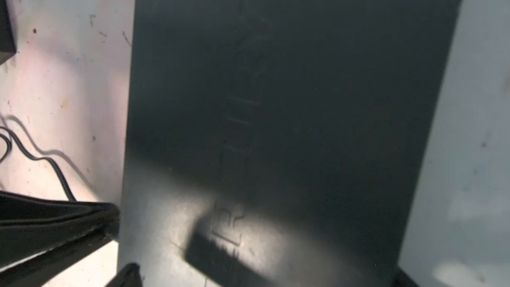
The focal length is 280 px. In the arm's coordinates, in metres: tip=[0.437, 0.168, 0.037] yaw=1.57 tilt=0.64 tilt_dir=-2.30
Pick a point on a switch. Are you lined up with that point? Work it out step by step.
Switch: at (300, 71)
Going straight down, the gripper lands at: (249, 276)
Error right in the picture ≈ 0.019 m
Error up in the picture ≈ 0.062 m
Picture right, in the arm's axes = (cos(yaw), sin(yaw)) = (cos(1.57), sin(1.57)) = (0.001, 1.000)
Picture up, in the arm's axes = (-sin(yaw), cos(yaw)) = (-1.000, 0.001)
Move = error right * picture right + error up * picture up = 0.019 * (0.001, 1.000) + 0.062 * (-1.000, 0.001) = (-0.062, 0.019) m
Target = tip + move = (0.437, 0.168) + (-0.062, 0.019) = (0.375, 0.187) m
Distance to move = sqrt((-0.062)^2 + 0.019^2) = 0.065 m
Lined up (within 0.02 m)? 0.065 >= 0.02, so no
